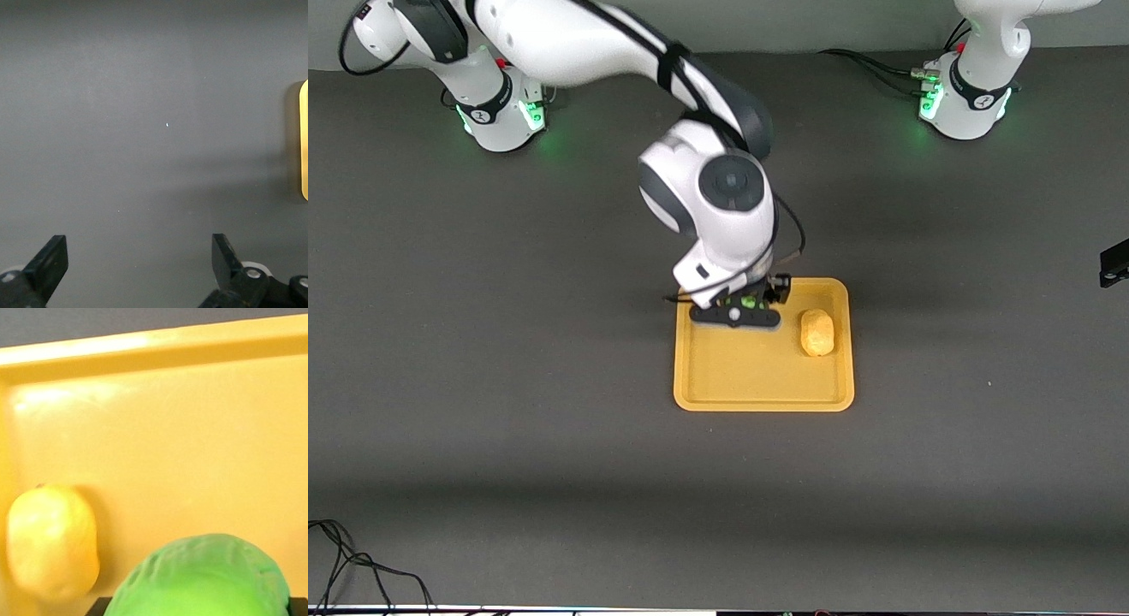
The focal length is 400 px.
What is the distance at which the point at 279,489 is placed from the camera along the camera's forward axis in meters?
0.31

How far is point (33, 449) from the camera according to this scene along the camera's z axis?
344mm

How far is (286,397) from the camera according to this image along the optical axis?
30.4 centimetres

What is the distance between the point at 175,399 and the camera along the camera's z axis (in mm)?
320

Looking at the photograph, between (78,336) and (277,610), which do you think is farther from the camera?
(78,336)

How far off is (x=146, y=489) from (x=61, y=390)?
0.10 metres

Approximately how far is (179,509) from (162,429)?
2.59 inches

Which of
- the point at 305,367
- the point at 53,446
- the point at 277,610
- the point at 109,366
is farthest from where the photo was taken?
the point at 53,446

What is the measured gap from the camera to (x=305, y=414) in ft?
0.99

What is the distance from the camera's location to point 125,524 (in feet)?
1.10

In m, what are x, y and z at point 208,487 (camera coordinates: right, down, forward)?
(0.044, 0.021, 0.321)

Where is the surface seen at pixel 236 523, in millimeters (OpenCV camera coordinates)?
(67, 49, 319)

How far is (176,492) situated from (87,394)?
0.341 ft

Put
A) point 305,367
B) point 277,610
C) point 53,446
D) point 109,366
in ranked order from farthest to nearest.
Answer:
1. point 53,446
2. point 109,366
3. point 305,367
4. point 277,610

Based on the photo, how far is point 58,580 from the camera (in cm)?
29.4

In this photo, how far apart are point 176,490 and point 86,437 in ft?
0.27

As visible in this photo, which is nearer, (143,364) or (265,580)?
(265,580)

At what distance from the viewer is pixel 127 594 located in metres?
0.13

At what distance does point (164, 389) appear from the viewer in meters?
0.32

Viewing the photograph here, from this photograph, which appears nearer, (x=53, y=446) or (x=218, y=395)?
(x=218, y=395)

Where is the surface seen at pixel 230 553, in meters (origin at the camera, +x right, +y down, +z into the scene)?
(0.027, 0.032, 0.138)

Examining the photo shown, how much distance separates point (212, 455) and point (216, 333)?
92 mm
